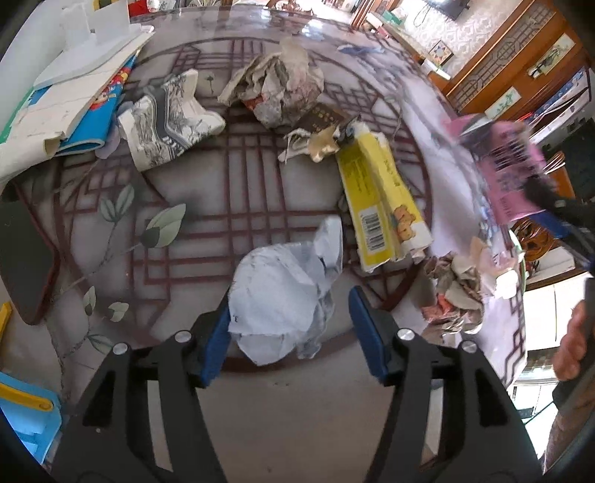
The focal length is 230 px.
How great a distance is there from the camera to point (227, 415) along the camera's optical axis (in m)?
0.116

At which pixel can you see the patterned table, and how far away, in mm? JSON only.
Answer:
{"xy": [231, 193], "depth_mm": 171}

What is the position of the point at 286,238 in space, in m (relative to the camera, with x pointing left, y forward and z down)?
(0.007, 0.172, 0.004)

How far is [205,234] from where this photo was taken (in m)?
0.156

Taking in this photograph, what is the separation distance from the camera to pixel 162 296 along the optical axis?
0.133m

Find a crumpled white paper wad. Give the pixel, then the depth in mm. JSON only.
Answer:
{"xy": [283, 297], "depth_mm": 101}

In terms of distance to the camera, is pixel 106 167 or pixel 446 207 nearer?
pixel 106 167

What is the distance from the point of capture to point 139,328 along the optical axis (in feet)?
0.396

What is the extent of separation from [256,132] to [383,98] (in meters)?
0.218

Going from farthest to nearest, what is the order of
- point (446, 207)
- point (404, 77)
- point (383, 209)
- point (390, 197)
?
point (404, 77), point (446, 207), point (383, 209), point (390, 197)

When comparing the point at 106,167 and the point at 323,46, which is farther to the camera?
the point at 323,46

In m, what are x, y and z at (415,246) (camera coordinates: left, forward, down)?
(-0.076, 0.132, 0.009)

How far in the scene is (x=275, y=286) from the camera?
0.103 metres

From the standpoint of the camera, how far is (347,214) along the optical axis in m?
0.194

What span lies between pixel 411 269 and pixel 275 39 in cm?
38.9

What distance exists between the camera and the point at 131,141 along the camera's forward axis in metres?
0.114

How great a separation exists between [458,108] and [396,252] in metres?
2.674

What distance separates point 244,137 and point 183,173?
64 millimetres

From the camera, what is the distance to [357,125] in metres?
0.167
